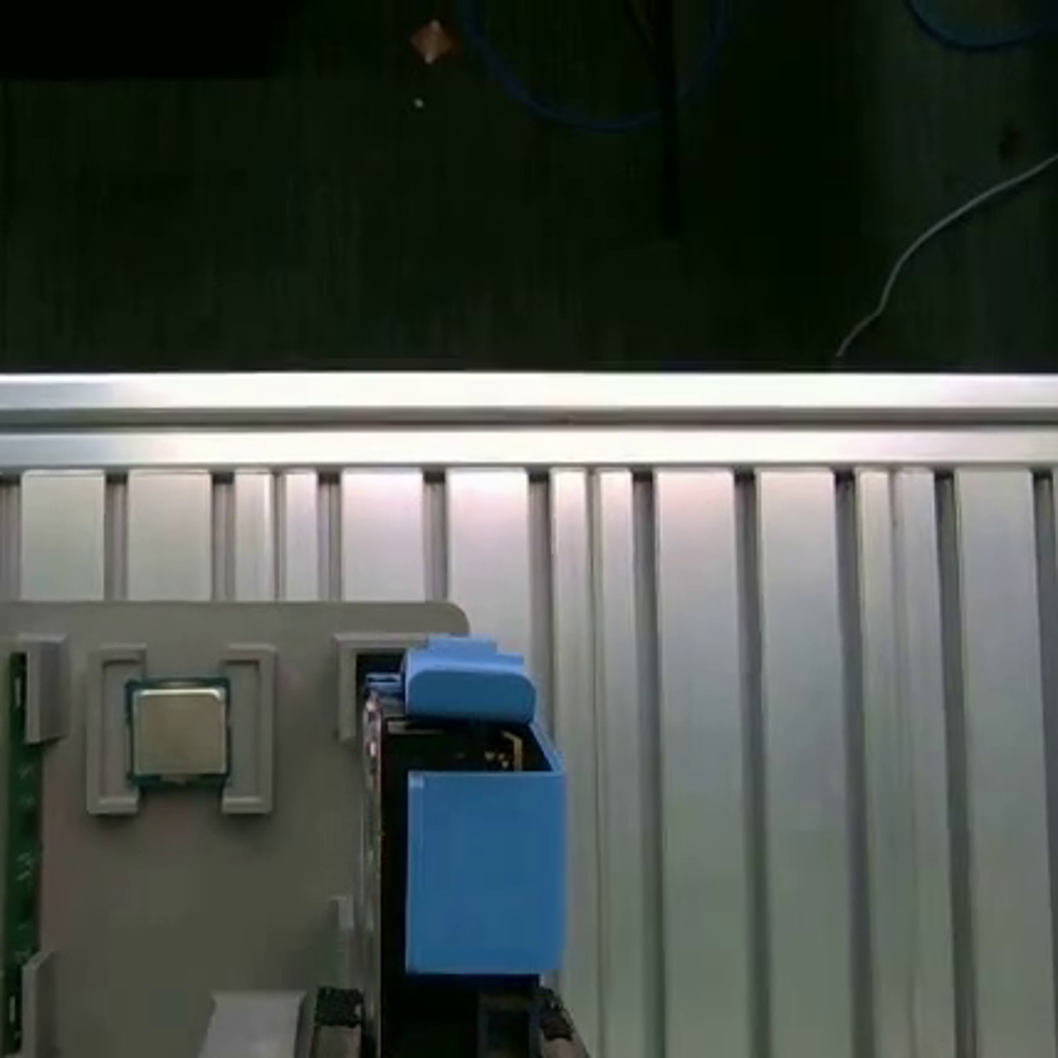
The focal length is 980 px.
| camera-to-memory stick distance (m) | 0.334 |
| the processor chip distance from lens (m) | 0.340 |
| the grey fixture observed depth (m) | 0.350 |
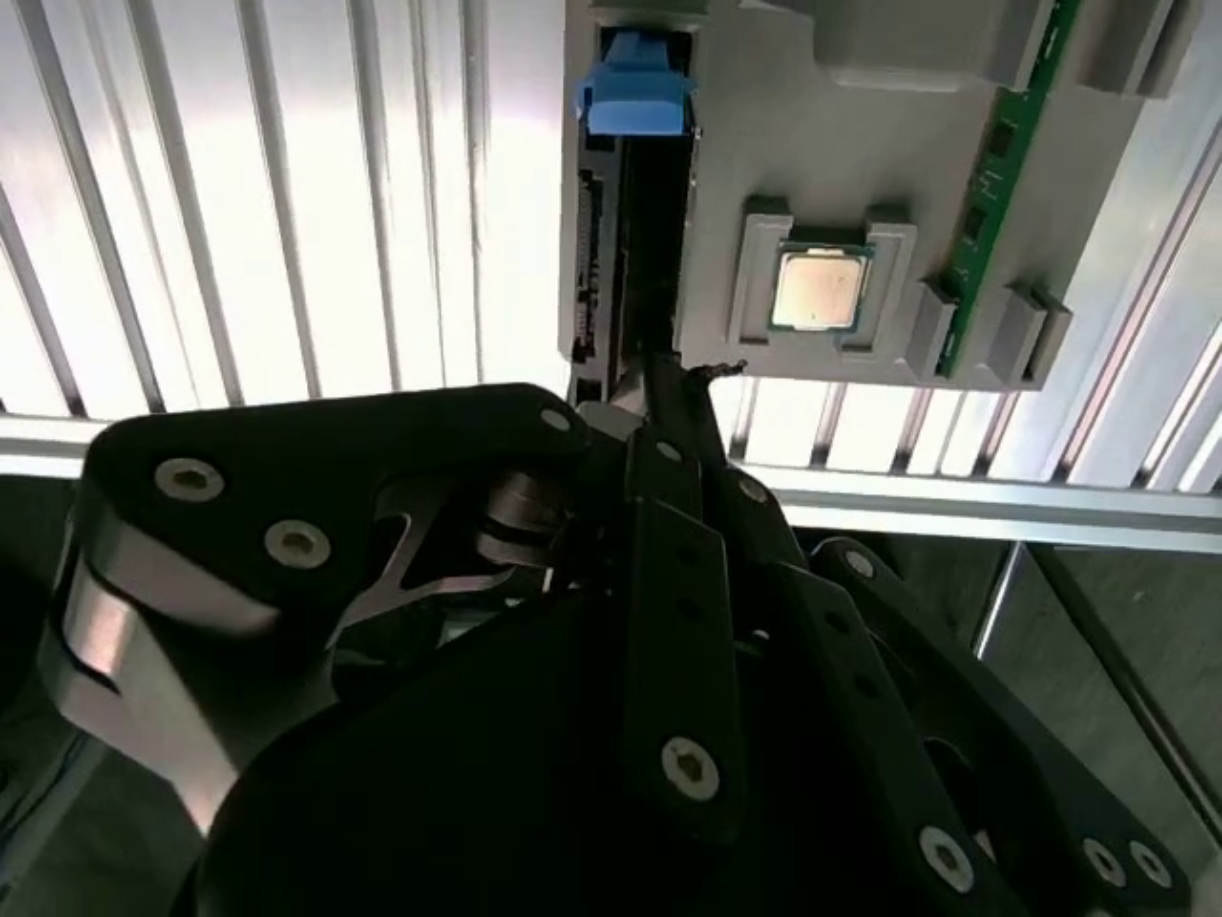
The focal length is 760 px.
| camera-to-green circuit strip distance (m) | 0.257 |
| the disk distance from lens (m) | 0.150 |
| the square metal-capped processor chip observed depth (m) | 0.294 |
